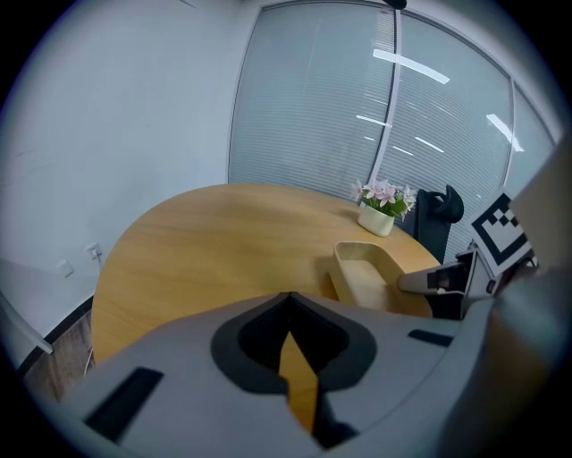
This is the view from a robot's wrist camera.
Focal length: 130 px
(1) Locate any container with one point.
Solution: (371,273)
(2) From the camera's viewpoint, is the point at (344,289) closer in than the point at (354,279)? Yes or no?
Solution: yes
